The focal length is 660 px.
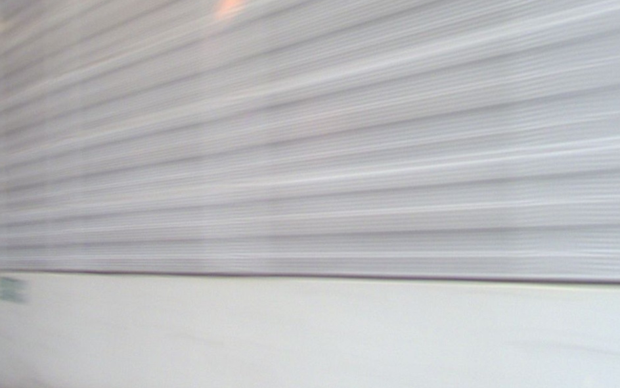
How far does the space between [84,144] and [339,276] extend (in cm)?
262

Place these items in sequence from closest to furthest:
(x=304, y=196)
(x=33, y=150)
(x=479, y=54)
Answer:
1. (x=479, y=54)
2. (x=304, y=196)
3. (x=33, y=150)

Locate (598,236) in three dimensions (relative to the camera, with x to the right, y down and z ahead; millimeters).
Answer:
(1087, 158, 2479)

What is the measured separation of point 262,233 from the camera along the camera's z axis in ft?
11.9

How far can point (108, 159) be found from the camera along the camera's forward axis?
4.71m

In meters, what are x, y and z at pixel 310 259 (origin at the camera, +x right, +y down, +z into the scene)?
(0.00, 0.33, 3.37)

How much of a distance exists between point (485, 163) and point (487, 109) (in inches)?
8.7

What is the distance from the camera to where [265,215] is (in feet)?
12.1

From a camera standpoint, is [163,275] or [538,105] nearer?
[538,105]

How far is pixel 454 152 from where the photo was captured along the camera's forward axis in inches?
115

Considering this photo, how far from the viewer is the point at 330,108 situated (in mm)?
3383

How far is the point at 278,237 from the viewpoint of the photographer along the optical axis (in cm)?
357

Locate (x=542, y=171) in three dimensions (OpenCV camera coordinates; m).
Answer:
(0.93, -0.08, 2.64)

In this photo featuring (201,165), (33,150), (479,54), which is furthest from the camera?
(33,150)

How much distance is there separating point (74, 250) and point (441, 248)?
10.6 feet

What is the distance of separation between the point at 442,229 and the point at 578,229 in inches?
23.4

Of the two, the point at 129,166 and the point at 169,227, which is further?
the point at 129,166

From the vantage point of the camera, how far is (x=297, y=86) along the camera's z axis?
3.51 meters

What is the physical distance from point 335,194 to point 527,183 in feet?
3.26

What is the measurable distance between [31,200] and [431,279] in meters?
3.90

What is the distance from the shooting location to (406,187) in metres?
3.04

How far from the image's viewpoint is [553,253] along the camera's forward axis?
101 inches

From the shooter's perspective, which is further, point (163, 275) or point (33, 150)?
point (33, 150)
